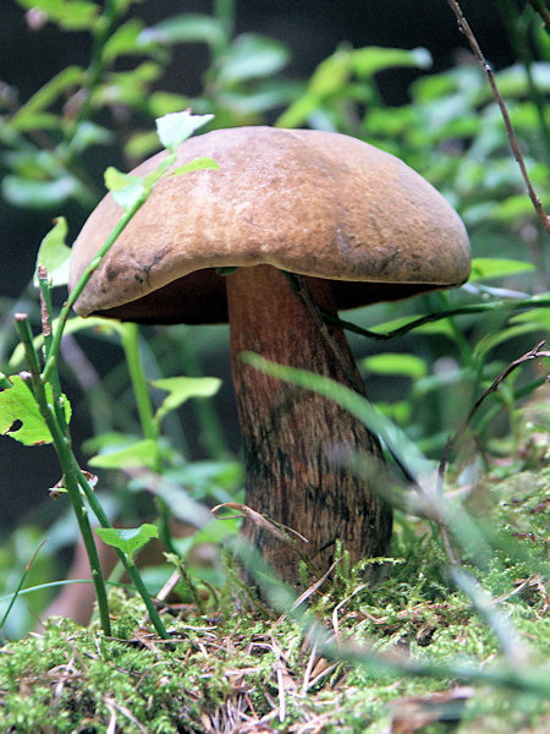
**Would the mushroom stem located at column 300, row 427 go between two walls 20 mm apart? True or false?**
False

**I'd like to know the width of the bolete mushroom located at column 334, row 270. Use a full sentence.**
From the image, the width of the bolete mushroom located at column 334, row 270 is estimated at 111 mm.

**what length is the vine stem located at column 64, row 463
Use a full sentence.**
The length of the vine stem located at column 64, row 463 is about 80 mm.

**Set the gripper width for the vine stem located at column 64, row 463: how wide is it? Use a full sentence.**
A grasp on the vine stem located at column 64, row 463 requires a jaw opening of about 3 mm.

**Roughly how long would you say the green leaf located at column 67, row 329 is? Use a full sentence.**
The longest visible dimension of the green leaf located at column 67, row 329 is 39 mm.

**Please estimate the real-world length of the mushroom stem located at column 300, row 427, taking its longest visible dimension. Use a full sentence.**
Judging from the image, the mushroom stem located at column 300, row 427 is about 96 mm long.

